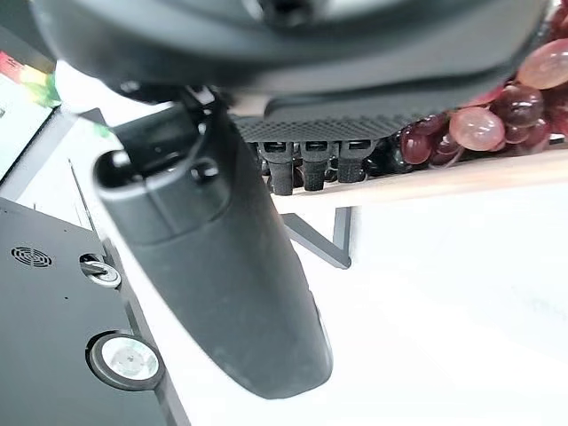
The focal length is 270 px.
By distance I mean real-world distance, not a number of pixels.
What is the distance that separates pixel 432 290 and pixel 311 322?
44.9 cm

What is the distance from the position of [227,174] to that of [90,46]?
0.094ft

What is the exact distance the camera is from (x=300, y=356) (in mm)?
79

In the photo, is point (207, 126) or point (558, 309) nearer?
point (207, 126)

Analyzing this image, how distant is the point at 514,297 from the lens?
1.260 ft

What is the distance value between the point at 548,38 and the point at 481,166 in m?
0.076

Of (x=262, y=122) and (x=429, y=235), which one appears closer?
(x=262, y=122)

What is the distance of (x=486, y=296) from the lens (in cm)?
40.3

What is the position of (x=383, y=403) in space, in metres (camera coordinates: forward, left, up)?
(0.421, -0.162, -0.292)

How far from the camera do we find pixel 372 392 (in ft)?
1.433

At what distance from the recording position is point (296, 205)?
16.2cm

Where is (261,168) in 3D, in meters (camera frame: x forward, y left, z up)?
(0.151, 0.012, 0.030)

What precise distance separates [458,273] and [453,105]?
1.542 feet

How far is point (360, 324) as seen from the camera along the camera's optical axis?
489 mm

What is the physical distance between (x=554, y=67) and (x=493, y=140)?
0.038 meters

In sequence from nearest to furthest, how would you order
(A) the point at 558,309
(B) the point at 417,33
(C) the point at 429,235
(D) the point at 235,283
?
(B) the point at 417,33
(D) the point at 235,283
(A) the point at 558,309
(C) the point at 429,235

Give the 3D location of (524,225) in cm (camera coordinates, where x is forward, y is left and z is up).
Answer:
(40.8, -37.6, -0.8)

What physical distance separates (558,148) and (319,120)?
13.1 centimetres

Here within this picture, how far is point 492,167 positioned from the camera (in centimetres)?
12.1

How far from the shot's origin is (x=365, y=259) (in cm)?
53.4

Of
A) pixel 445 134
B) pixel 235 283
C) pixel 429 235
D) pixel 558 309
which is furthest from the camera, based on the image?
pixel 429 235

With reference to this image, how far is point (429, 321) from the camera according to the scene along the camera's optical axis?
43.1 cm

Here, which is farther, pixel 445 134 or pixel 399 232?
pixel 399 232
